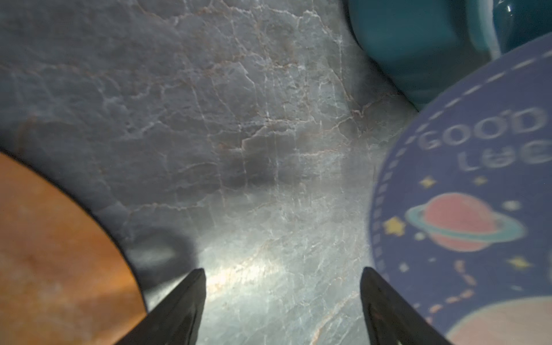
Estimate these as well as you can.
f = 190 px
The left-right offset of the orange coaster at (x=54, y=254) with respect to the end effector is 81 millimetres to the left.
